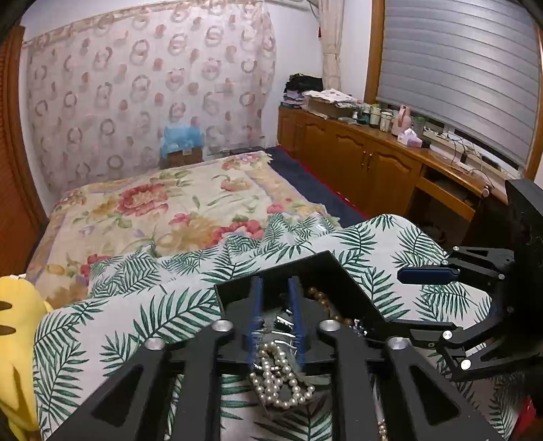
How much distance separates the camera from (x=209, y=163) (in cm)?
124.6

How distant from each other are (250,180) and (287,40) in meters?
1.64

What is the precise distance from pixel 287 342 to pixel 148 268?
45.4cm

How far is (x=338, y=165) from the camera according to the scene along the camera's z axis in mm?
1597

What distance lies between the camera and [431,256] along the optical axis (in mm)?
310

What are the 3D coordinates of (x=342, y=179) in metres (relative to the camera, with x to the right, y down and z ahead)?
(0.535, -0.312, 1.600)

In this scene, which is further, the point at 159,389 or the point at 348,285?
the point at 348,285

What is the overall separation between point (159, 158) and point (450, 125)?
7.761 feet

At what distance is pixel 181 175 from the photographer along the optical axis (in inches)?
44.02

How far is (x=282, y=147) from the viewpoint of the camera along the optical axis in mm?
2182

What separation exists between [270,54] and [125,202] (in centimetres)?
176.8

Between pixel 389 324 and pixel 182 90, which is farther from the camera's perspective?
pixel 182 90

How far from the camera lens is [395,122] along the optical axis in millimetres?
1291

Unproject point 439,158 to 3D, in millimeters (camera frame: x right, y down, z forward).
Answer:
(1055, -407, 1064)

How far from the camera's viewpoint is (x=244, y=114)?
1.88 meters

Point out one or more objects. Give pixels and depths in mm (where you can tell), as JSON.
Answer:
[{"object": "yellow plush toy", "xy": [10, 325]}, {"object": "pearls", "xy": [279, 376], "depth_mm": 163}, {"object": "floral quilt", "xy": [161, 207], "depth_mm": 882}]

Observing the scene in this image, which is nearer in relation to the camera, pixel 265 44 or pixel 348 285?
pixel 348 285

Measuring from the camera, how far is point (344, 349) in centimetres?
6.6
